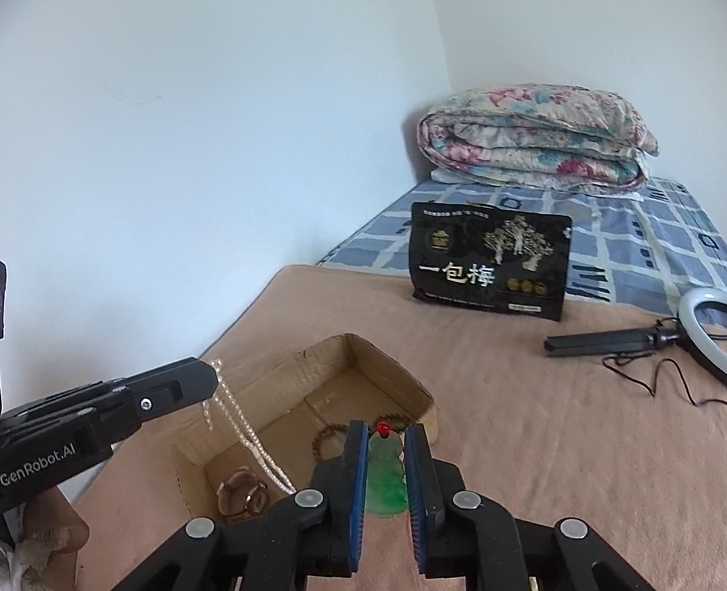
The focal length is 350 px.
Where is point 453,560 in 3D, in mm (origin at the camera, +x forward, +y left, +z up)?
(59, -19, -57)

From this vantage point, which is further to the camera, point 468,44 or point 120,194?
point 468,44

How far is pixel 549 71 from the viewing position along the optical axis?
3.495 ft

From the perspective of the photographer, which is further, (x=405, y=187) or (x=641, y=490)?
(x=405, y=187)

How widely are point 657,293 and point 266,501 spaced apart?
2.247 ft

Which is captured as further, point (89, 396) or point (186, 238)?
point (186, 238)

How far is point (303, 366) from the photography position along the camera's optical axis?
0.420 metres

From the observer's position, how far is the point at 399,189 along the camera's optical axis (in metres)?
1.082

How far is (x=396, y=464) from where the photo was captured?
11.2 cm

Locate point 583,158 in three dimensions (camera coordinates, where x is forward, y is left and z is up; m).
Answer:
(0.838, -0.636, 0.427)

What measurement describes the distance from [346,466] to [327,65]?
0.892m

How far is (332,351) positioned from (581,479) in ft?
1.063

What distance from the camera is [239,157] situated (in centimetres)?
59.4

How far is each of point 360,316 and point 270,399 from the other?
208mm

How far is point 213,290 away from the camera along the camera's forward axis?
1.937 feet

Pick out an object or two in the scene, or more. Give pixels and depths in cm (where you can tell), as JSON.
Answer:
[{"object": "tan blanket", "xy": [606, 456], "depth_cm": 27.0}, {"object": "folded floral quilt", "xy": [538, 138], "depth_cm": 87.7}, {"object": "pearl necklace", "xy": [245, 433]}, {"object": "green jade pendant", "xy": [386, 482], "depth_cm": 10.8}, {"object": "folded stand", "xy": [602, 343], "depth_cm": 37.6}, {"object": "black snack bag", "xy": [492, 270], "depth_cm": 47.9}]

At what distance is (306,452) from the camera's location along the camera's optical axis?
362 millimetres

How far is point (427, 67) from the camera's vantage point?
1.134 meters
